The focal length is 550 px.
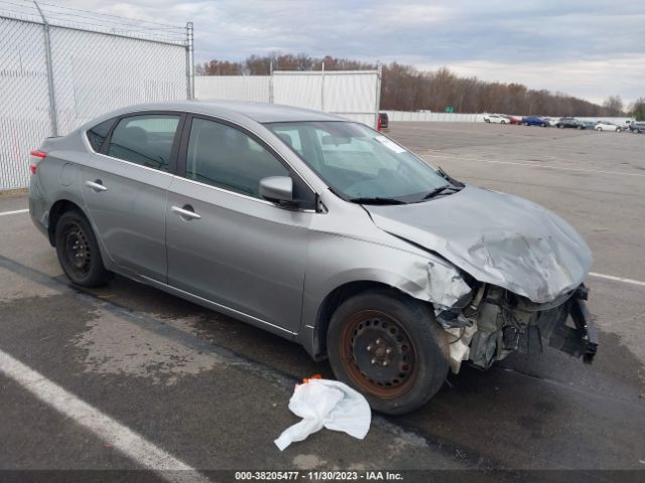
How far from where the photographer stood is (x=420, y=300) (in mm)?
2953

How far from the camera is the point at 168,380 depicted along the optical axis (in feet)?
11.4

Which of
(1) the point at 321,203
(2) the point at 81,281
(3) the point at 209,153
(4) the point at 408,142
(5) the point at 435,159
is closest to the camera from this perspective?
(1) the point at 321,203

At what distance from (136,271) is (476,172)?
1328 centimetres

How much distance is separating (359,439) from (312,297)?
2.75 feet

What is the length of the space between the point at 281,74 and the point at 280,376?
1598 cm

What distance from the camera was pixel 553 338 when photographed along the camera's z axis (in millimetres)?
3473

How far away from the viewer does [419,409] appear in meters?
3.32

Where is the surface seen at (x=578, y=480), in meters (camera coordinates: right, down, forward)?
(1.27, 1.18, 2.72)

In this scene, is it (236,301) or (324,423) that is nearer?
(324,423)

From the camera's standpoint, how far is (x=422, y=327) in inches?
115

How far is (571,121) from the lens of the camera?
75.6m

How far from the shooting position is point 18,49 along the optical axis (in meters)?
9.45

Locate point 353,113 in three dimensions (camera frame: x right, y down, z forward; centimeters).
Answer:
(95, -396, 1695)

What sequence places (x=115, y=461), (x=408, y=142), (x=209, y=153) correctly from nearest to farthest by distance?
1. (x=115, y=461)
2. (x=209, y=153)
3. (x=408, y=142)

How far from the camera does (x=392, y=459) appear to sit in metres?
2.81

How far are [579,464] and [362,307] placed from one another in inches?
54.4

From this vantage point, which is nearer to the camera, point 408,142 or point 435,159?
point 435,159

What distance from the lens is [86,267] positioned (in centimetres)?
485

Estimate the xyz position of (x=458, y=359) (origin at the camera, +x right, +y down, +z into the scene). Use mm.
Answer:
(731, 639, 2969)

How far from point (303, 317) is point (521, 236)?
4.57ft

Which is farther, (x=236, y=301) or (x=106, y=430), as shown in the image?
(x=236, y=301)

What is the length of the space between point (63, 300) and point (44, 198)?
37.7 inches
